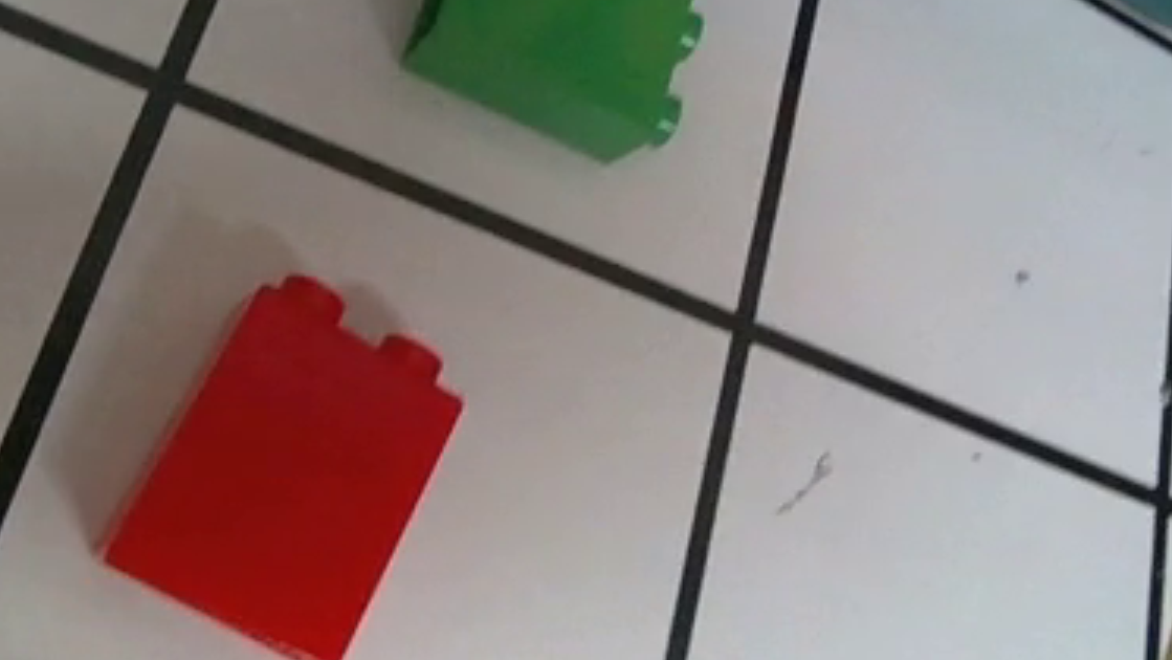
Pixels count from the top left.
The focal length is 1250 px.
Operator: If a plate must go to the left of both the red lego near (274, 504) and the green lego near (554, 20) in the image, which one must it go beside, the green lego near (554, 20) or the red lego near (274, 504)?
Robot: The red lego
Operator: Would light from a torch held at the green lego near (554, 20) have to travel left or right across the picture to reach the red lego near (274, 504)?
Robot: Left
